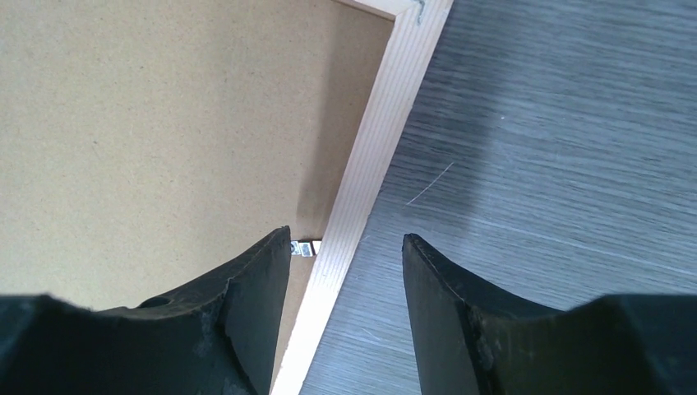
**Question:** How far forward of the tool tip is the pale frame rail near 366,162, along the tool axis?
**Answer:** 2.7 centimeters

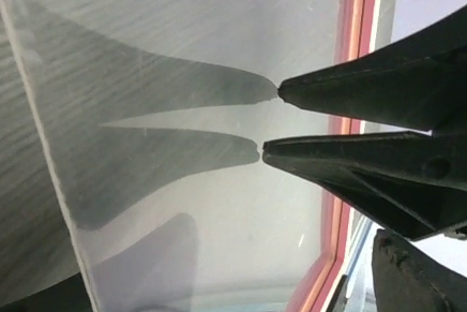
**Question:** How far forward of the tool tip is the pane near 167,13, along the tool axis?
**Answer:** 4.9 centimeters

